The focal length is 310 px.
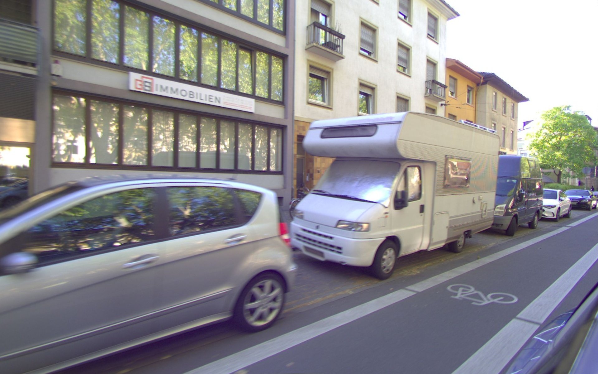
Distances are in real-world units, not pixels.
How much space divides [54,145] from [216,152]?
4594 mm

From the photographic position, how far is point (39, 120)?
7687 mm

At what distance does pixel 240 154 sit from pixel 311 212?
703cm

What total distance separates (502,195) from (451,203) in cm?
504

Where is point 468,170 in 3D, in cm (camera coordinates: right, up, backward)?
(392, 29, -698)

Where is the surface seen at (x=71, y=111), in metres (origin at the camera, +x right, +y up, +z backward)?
(-6.17, 1.92, -8.52)

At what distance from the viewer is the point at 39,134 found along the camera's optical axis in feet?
25.2

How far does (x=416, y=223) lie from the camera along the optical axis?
5708mm

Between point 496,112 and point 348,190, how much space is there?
90.2ft

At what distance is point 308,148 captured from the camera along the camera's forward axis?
646cm

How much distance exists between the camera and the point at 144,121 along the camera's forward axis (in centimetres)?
975

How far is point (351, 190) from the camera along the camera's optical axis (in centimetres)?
575

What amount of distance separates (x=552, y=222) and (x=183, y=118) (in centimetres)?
1582

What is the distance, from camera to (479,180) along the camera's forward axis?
7.42 meters

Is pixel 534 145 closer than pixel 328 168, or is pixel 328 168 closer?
pixel 328 168

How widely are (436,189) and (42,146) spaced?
9285mm

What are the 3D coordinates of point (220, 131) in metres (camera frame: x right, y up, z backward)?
(-2.76, 1.86, -11.44)

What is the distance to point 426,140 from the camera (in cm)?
550

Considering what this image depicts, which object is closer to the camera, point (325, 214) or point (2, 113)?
point (325, 214)

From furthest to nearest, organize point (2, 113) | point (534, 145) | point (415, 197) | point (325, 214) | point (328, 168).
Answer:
point (534, 145), point (2, 113), point (328, 168), point (415, 197), point (325, 214)

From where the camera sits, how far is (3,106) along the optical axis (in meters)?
7.95

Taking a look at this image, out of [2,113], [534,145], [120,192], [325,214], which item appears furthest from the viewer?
[534,145]

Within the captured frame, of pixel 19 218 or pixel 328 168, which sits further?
pixel 328 168
